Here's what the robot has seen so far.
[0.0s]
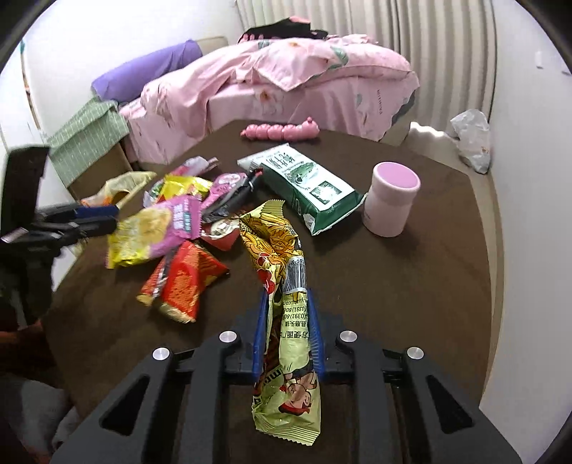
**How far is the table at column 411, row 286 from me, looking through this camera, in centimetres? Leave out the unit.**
18.5

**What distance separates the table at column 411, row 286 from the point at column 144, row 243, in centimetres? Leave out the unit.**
27.5

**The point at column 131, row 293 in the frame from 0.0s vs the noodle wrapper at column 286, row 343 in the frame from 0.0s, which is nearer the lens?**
noodle wrapper at column 286, row 343 in the frame from 0.0s

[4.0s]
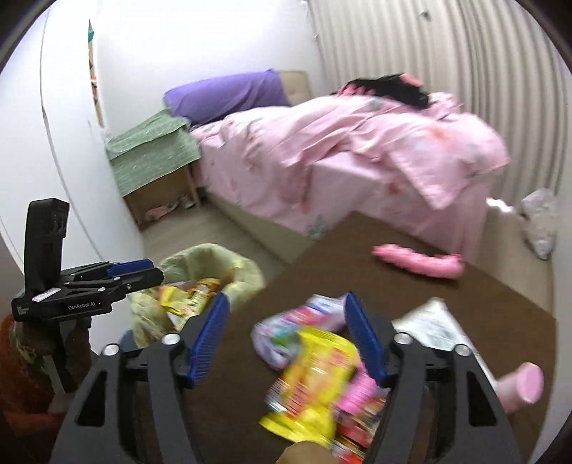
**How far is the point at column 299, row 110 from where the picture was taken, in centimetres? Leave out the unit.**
58.4

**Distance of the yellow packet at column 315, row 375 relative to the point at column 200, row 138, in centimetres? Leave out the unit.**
158.2

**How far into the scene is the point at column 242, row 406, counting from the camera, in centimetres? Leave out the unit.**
18.0

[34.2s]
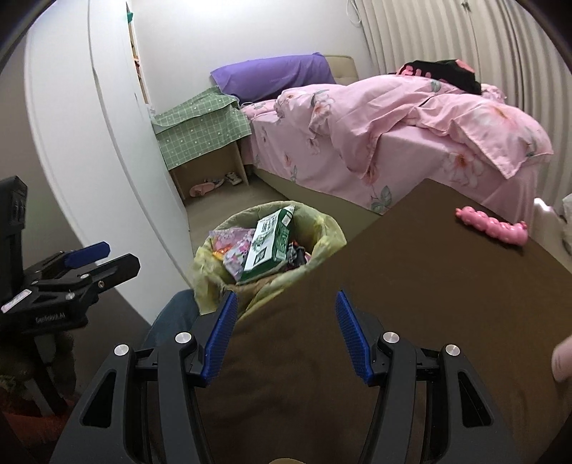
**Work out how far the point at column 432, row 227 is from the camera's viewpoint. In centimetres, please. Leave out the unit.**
27.4

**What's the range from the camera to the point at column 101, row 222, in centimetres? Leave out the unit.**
30.8

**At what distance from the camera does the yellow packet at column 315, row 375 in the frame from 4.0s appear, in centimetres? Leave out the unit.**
19.2

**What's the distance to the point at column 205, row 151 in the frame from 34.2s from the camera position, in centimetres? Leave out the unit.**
147.7

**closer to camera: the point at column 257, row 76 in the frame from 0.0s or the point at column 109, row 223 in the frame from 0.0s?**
point at column 109, row 223 in the frame from 0.0s

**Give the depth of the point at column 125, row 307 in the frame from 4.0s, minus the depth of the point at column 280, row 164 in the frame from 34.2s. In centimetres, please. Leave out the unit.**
-64.4

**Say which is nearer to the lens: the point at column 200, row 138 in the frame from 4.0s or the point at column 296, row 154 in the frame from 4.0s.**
point at column 296, row 154 in the frame from 4.0s

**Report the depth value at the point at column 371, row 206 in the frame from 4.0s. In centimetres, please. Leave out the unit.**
46.8

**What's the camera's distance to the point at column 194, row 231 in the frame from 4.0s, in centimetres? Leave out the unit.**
147.9

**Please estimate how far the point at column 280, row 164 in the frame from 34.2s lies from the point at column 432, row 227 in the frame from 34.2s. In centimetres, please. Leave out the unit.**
107.7

